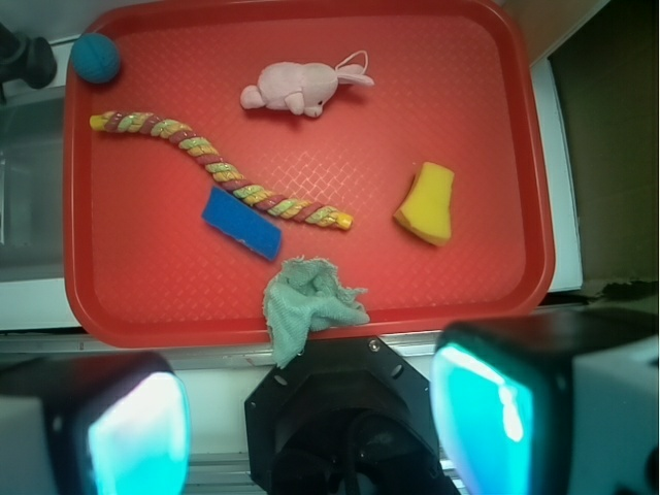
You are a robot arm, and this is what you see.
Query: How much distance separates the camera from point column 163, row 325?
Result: Depth: 28.6 cm.
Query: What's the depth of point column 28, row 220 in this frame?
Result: About 30.5 cm.
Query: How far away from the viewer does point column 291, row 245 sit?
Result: Estimated at 29.4 cm.
